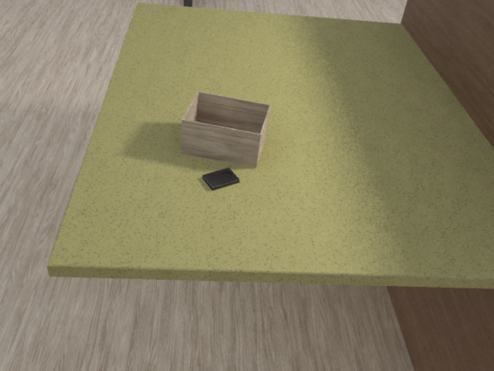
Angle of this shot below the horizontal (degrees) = 39
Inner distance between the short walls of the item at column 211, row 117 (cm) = 16.4
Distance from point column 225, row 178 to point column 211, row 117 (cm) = 20.9
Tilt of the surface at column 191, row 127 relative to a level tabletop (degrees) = 90
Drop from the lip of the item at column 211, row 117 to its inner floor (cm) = 8.5
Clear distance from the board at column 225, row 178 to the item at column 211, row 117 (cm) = 2.6
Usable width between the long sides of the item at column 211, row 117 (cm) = 12.3
